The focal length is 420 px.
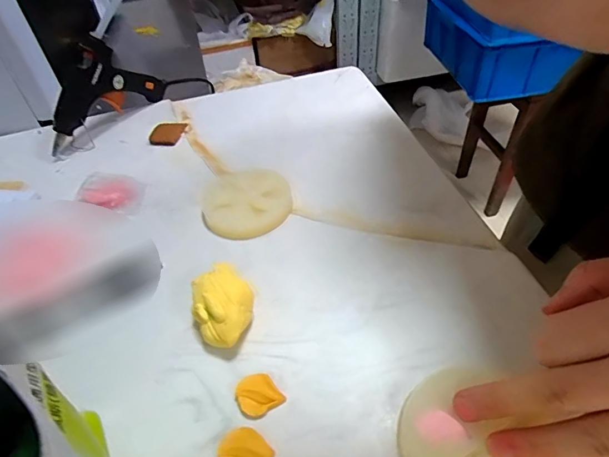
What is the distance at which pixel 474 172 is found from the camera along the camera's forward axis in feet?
5.26

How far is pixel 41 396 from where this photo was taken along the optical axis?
19.2cm

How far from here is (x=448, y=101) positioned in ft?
5.97

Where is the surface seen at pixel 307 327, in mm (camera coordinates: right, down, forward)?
(2, 69, 293)

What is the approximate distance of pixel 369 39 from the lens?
5.394 feet

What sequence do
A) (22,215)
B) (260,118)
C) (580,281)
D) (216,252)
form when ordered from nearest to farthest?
(580,281) → (216,252) → (22,215) → (260,118)

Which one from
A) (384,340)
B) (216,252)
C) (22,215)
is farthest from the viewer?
(22,215)

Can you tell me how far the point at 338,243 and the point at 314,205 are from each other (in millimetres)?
47

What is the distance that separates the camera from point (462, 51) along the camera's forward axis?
3.591 ft

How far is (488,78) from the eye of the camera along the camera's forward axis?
1057 millimetres

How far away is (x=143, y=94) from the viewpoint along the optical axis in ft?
1.60

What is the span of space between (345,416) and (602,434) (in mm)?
126

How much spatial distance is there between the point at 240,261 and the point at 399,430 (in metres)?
0.17

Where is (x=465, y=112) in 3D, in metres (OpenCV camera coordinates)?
(0.688, -0.495, 1.796)

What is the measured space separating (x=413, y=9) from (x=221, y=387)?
172.8 cm

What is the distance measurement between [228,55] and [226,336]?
146.9 centimetres

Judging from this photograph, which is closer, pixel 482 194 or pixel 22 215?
pixel 22 215

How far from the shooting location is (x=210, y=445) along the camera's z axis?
244 millimetres

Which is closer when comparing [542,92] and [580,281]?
[580,281]

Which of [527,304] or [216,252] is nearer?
[527,304]

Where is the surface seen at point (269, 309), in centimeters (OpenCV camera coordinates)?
(-2.5, 5.9, 30.5)

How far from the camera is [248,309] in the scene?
0.28 meters

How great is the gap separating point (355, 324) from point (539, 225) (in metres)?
0.40
